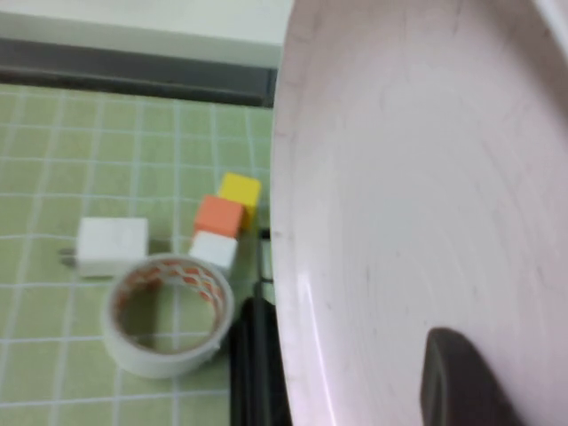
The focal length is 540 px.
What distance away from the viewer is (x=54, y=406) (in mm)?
364

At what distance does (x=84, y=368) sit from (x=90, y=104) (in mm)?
305

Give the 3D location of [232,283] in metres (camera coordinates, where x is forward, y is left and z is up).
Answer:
(0.453, 0.042, -0.050)

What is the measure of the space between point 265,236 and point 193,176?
0.100 m

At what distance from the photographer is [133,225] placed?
0.444 meters

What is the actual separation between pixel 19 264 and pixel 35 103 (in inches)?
8.20

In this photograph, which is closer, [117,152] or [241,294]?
[241,294]

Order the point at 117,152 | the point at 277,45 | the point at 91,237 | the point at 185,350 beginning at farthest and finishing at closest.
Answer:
the point at 277,45
the point at 117,152
the point at 91,237
the point at 185,350

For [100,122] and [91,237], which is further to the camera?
[100,122]

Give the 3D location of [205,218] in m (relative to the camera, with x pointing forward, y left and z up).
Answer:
(0.453, 0.065, 0.005)

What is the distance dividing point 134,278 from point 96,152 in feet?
0.591

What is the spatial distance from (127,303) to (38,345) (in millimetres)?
67

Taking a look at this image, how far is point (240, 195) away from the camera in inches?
18.82

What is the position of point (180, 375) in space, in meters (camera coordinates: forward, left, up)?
(0.391, 0.073, -0.109)

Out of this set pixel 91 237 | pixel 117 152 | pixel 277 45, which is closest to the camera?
pixel 91 237

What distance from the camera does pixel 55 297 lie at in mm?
418

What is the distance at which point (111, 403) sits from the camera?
0.371 metres

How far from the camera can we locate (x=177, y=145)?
1.829ft

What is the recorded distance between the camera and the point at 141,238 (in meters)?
0.437

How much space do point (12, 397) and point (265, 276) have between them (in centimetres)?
20.6

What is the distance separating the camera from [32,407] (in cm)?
36.0

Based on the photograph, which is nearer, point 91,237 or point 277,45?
point 91,237

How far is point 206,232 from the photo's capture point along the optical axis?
451mm
